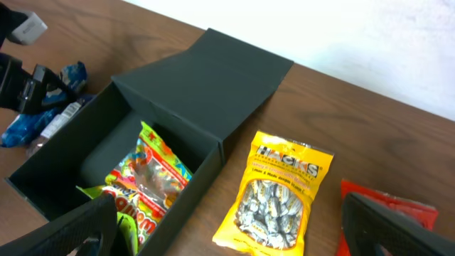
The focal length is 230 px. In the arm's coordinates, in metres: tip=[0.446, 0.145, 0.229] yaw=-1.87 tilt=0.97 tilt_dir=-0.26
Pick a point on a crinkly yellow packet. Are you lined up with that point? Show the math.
Crinkly yellow packet: pixel (263, 227)
Where the gripper would land if lowered straight down: (237, 246)
Offset right in the picture ≈ 0.031 m
Offset up in the picture ≈ 0.020 m
Picture right, in the arm's axes = (cos(yaw), sin(yaw)) = (cos(-1.87), sin(-1.87)) = (-0.295, -0.956)
Picture up, in the arm's axes = (-sin(yaw), cos(yaw)) = (0.956, -0.295)
Move = offset right * picture right + offset up * picture up = 0.031 * (-0.295, -0.956) + 0.020 * (0.956, -0.295) = (0.010, -0.036) m
Target = tip + move = (0.446, 0.145) + (0.010, -0.036) = (0.456, 0.109) m
Distance to move = sqrt(0.010^2 + (-0.036)^2) = 0.037 m
Lined up (within 0.02 m)? 0.037 >= 0.02, so no
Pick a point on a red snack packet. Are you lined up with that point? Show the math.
Red snack packet: pixel (422, 212)
Where the gripper would land if lowered straight down: (237, 246)
Offset right in the picture ≈ 0.225 m
Offset up in the picture ≈ 0.035 m
Picture right, in the arm's axes = (cos(yaw), sin(yaw)) = (cos(-1.87), sin(-1.87)) = (-0.295, -0.956)
Picture up, in the arm's axes = (-sin(yaw), cos(yaw)) = (0.956, -0.295)
Move = offset right * picture right + offset up * picture up = 0.225 * (-0.295, -0.956) + 0.035 * (0.956, -0.295) = (-0.033, -0.225) m
Target = tip + move = (0.446, 0.145) + (-0.033, -0.225) = (0.413, -0.080) m
Distance to move = sqrt((-0.033)^2 + (-0.225)^2) = 0.227 m
Lined up (within 0.02 m)? 0.227 >= 0.02, so no
